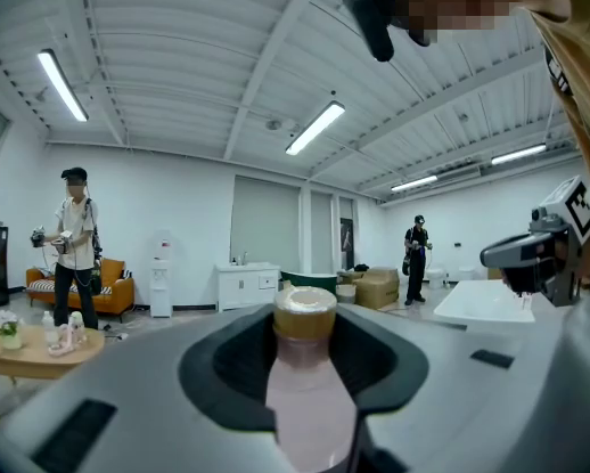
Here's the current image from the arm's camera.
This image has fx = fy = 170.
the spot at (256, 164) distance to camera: 3.02 m.
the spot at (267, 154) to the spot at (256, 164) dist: 0.27 m.
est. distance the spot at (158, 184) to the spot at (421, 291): 5.64 m.
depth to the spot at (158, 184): 2.34 m.
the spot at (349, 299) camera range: 2.74 m.
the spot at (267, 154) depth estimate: 2.95 m.
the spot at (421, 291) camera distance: 3.33 m.
